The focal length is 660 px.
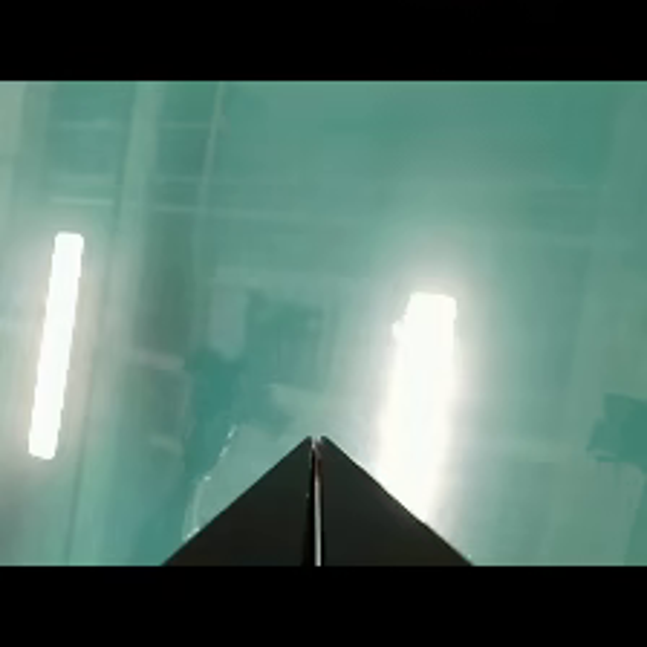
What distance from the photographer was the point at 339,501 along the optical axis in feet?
0.42

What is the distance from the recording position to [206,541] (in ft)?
0.36

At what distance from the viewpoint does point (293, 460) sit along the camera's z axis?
0.492ft

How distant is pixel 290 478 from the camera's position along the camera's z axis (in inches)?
5.49

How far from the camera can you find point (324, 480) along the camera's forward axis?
13.9 centimetres

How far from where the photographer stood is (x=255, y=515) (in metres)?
0.12

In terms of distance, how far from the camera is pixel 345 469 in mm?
144

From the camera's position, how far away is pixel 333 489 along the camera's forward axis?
0.13m

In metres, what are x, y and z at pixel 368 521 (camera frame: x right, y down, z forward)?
(0.016, 0.029, 0.117)

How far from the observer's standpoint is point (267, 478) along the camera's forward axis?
0.458 ft
